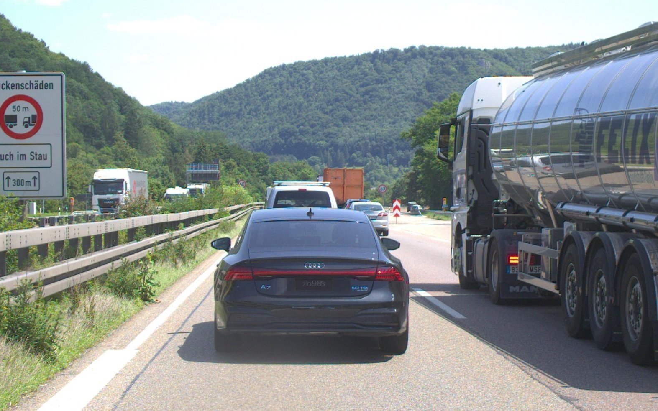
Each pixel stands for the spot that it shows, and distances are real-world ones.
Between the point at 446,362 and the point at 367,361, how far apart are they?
73cm

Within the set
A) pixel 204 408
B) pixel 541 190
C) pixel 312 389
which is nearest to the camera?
pixel 204 408

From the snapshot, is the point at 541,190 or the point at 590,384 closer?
the point at 590,384

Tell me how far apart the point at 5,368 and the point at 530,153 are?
1036 centimetres

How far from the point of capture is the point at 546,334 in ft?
53.7

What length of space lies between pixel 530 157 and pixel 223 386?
905 centimetres

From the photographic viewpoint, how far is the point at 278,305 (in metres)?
12.7

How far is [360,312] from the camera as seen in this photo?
12.5 m

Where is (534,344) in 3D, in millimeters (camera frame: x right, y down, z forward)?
(2185, 1464, 15232)

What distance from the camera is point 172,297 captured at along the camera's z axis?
2182cm

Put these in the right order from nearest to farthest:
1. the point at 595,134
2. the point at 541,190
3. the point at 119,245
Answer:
the point at 595,134, the point at 541,190, the point at 119,245

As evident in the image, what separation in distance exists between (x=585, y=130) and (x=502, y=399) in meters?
5.92

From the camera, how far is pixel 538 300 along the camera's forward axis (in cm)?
1992

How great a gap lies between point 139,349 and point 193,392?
11.1ft

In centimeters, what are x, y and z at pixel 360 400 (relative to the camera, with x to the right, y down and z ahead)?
(24, 148, 1095)

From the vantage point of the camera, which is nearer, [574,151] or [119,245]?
[574,151]

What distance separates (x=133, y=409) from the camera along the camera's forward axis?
33.7ft

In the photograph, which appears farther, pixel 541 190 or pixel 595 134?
pixel 541 190

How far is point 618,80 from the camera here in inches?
619

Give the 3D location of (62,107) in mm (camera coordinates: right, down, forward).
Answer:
(-4252, -1557, 22792)

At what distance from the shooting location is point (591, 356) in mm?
14183

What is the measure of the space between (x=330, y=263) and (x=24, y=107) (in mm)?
11505

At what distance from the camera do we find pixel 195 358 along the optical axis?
1352 cm
